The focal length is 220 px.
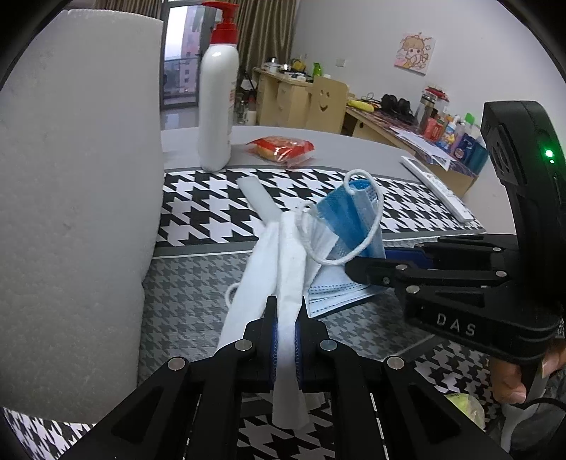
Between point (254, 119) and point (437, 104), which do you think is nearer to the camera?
point (437, 104)

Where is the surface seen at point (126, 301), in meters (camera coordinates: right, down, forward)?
(-0.086, 0.030, 0.092)

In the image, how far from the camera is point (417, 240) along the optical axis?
217mm

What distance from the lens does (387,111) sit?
3.192ft

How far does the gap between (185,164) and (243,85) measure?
9.594 ft

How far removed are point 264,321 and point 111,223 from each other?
0.086m

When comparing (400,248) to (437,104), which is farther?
(437,104)

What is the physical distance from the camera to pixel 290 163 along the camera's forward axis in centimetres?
25.7

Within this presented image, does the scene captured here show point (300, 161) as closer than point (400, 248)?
No

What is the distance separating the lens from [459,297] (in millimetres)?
70

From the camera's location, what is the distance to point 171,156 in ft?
0.806

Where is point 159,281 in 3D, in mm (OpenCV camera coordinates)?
(-88, 25, 133)

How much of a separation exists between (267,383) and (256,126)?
0.396 meters

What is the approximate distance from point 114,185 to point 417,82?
155.3cm

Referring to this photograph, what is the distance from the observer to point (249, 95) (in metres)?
2.320

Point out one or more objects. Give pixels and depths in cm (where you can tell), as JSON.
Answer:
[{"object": "big white foam block", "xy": [74, 198]}, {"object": "folded white mask", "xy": [288, 255], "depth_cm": 10.7}, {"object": "red snack pack", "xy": [281, 147], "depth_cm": 25.6}]

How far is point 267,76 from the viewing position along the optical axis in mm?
1856

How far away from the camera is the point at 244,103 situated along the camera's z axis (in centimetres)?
234.7
